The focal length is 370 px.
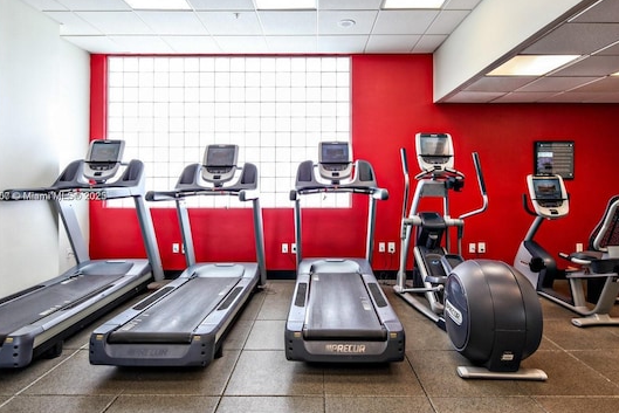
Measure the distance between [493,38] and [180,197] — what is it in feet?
12.5

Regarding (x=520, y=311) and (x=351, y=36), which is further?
(x=351, y=36)

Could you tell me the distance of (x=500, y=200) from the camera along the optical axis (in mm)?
5060

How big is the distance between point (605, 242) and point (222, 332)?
3.72 meters

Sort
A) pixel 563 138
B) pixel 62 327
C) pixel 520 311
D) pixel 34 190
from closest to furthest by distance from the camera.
pixel 520 311 → pixel 62 327 → pixel 34 190 → pixel 563 138

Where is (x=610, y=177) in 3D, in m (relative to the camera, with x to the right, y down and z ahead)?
(4.32, -0.42, 4.98)

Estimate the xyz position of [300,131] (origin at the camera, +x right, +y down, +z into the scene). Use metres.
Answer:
(-0.12, -1.10, 5.35)

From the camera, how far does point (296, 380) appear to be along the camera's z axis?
2540mm

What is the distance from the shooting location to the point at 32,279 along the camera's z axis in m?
4.29

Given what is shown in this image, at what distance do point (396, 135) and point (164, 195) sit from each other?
3148 millimetres

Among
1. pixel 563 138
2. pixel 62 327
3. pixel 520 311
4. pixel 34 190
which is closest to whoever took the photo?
pixel 520 311

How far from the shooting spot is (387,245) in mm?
5133

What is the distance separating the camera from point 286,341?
105 inches

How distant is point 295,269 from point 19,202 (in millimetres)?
3259

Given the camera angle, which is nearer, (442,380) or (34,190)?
(442,380)

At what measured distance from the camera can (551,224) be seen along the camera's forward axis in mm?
5031

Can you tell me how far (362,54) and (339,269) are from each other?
3046mm

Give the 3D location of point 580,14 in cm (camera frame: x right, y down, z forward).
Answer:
(195, -138, 247)

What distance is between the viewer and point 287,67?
17.5 feet

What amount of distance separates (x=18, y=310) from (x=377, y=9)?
4.40m

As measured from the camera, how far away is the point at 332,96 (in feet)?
17.4

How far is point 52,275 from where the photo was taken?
4.55 metres

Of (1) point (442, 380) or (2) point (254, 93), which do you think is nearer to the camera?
(1) point (442, 380)
